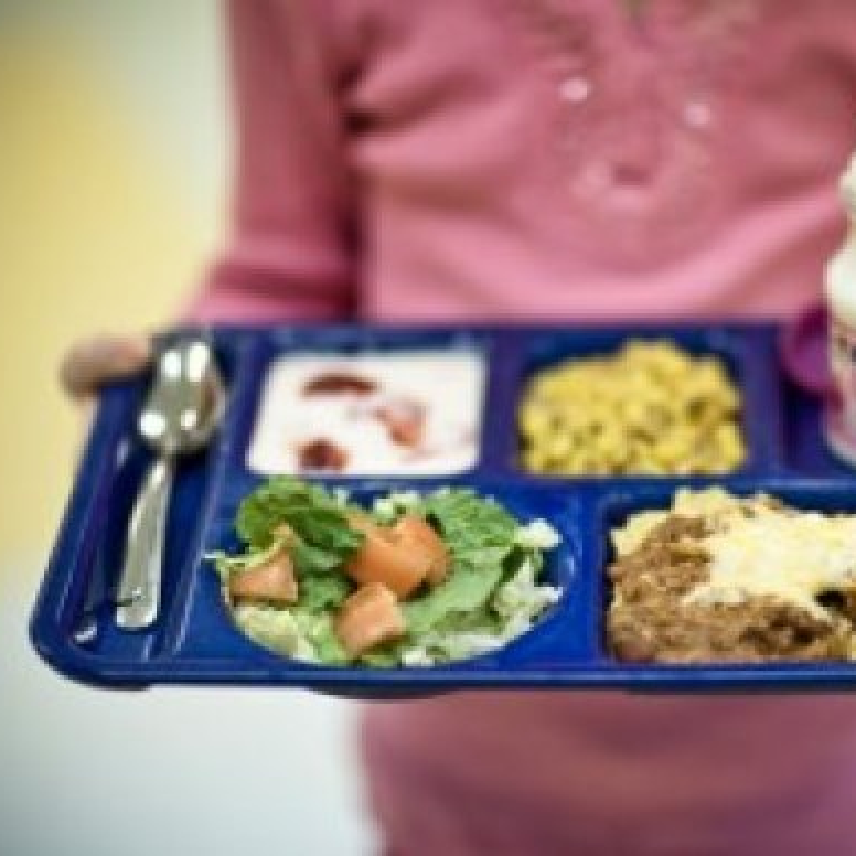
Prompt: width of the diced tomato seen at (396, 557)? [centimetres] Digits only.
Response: 3.2

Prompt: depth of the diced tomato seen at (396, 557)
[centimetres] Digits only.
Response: 106.0

